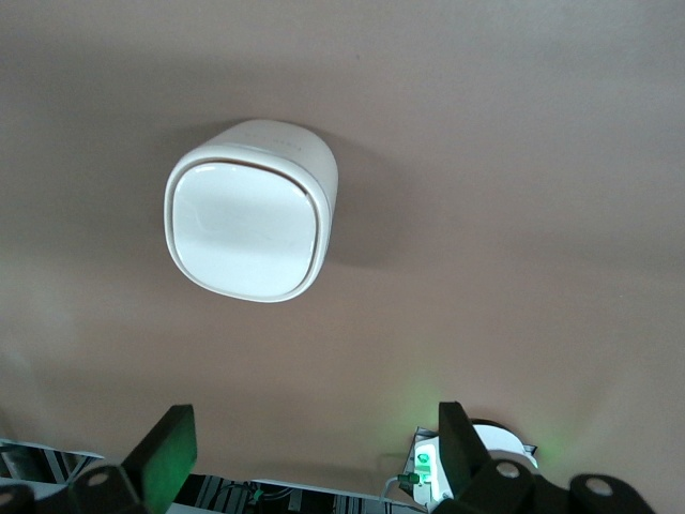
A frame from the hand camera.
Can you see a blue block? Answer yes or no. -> no
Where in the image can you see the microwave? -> not in this picture
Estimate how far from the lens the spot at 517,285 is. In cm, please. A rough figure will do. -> 48
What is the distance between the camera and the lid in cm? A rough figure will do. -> 32
